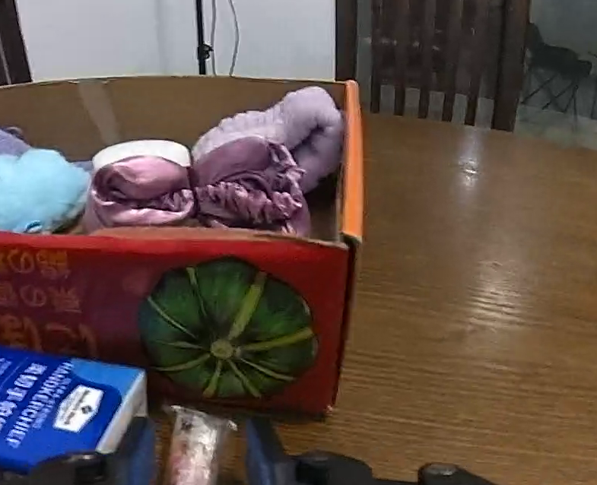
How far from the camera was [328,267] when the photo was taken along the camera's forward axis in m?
0.167

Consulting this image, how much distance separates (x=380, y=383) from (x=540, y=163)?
13.00 inches

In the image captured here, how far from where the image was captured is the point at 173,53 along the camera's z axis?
1.890 meters

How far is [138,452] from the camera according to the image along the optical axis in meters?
0.106

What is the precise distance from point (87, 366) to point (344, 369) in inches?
4.02

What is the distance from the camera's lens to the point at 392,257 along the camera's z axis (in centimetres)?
30.8

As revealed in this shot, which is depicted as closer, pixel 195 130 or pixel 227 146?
pixel 227 146

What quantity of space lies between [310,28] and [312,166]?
1608 mm

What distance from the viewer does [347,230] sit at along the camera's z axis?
0.556 feet

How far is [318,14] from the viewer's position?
69.60 inches

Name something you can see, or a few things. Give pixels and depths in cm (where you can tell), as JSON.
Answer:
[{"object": "clear packet", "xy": [192, 480]}, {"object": "red box", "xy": [47, 297], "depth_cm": 18.1}, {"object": "tabletop", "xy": [541, 320], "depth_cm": 26.3}]

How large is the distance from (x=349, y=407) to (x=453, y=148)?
0.329 meters

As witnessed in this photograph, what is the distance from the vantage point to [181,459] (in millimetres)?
163

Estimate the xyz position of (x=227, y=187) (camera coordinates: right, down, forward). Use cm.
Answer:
(-3.6, -2.8, 28.9)

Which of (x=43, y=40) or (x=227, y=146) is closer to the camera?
(x=227, y=146)

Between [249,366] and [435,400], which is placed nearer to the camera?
[249,366]

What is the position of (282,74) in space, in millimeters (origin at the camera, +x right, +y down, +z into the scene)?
(-41, -574, 1876)

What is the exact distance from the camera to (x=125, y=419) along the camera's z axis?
0.168 metres
